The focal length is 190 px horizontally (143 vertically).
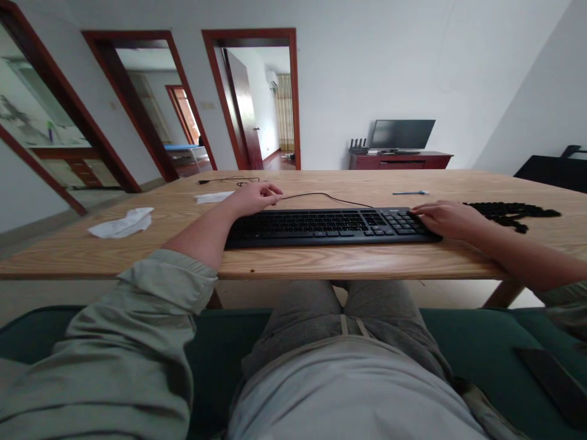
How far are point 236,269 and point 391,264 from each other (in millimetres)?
244

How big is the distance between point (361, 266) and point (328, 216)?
163mm

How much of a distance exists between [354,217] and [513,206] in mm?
435

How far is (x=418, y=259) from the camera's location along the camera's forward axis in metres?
0.291

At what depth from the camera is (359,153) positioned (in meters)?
2.248

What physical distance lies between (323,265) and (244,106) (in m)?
3.135

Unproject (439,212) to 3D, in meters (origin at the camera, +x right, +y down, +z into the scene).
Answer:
(0.262, -0.018, 0.319)

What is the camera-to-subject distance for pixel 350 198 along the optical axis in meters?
0.538

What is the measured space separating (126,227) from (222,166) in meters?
2.719

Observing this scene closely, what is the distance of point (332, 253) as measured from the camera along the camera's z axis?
1.057 ft

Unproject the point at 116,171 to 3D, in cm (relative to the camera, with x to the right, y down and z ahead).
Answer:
(-206.8, -75.9, 237.9)

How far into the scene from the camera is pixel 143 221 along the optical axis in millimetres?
454

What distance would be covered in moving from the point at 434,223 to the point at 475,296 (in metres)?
1.004

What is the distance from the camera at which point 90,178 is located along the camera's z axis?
2.790 metres

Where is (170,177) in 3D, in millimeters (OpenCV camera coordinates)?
(-1966, -910, 3207)

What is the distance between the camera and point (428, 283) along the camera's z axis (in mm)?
1018

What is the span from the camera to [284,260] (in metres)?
0.313

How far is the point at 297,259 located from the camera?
1.026ft
